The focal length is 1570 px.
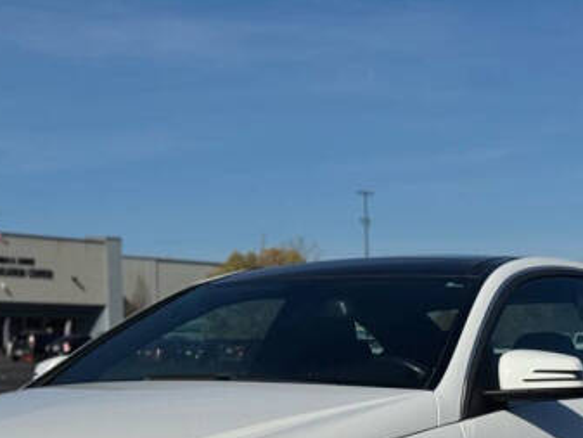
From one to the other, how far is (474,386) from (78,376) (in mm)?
1544

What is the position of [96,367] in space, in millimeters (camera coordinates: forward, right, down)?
(5742, -721, 548)

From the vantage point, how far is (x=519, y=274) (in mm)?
5634

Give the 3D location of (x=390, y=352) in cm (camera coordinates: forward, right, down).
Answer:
(515, 32, 44)

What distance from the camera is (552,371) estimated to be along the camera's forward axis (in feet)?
16.0

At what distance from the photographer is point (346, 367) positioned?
513 centimetres

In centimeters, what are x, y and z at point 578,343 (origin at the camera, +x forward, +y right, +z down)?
(576, 105, 46)

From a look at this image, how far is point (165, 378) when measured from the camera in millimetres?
5448

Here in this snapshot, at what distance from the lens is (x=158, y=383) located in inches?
209

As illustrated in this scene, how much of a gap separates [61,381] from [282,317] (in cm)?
86

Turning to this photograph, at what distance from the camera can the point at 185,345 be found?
5.64 meters

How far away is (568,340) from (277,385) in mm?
1272

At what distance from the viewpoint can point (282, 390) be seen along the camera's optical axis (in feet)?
16.0

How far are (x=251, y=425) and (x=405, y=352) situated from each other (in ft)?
3.01

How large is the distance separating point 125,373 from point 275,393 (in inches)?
37.7

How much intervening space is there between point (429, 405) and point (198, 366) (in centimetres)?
103

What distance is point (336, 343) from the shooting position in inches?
209

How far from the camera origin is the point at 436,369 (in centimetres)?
497
